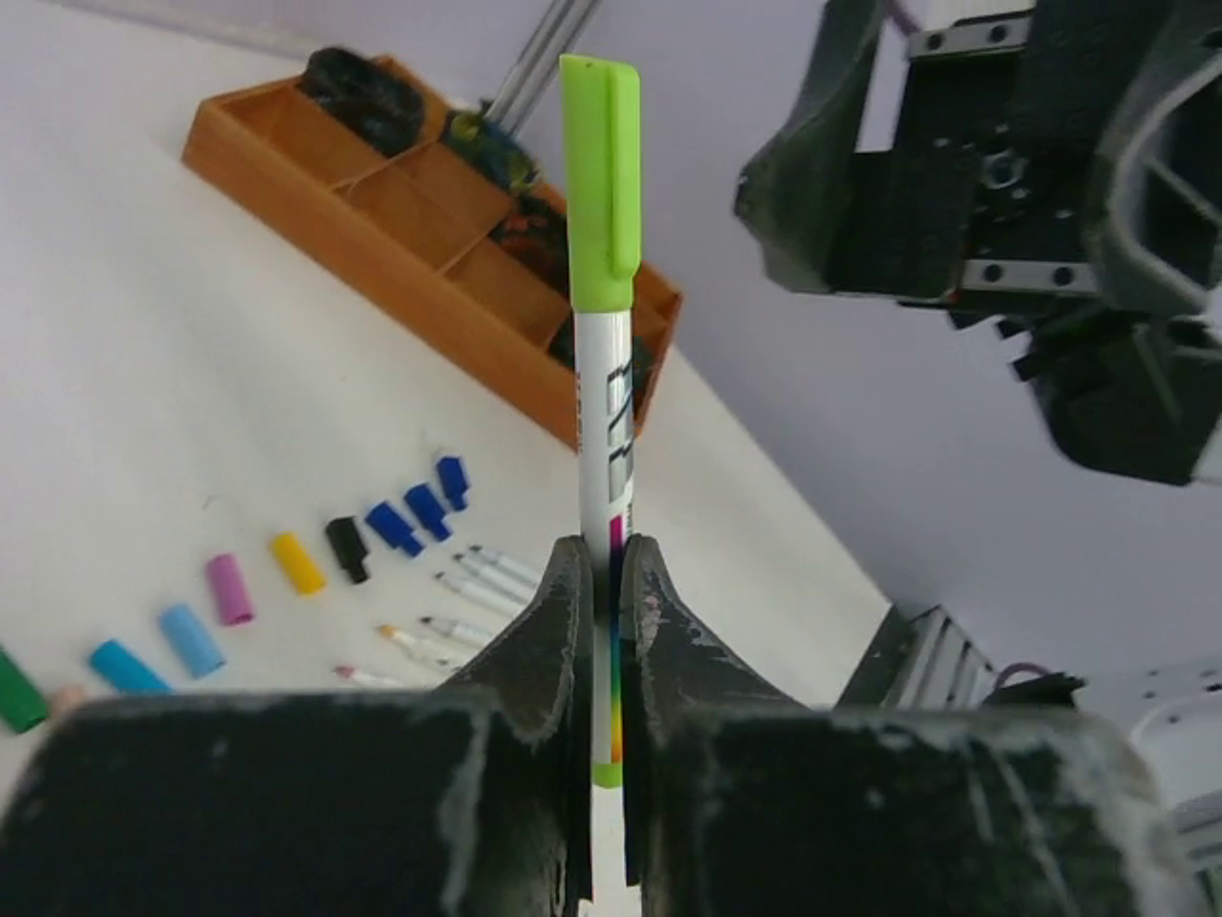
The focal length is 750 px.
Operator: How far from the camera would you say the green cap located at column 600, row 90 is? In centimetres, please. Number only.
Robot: 11.5
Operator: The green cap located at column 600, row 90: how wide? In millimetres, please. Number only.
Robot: 12
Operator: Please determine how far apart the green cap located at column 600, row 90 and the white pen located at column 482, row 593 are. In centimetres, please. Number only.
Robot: 32.7
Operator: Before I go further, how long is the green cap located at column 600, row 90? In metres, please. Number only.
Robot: 0.038
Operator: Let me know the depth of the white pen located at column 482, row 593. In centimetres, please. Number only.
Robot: 40.5
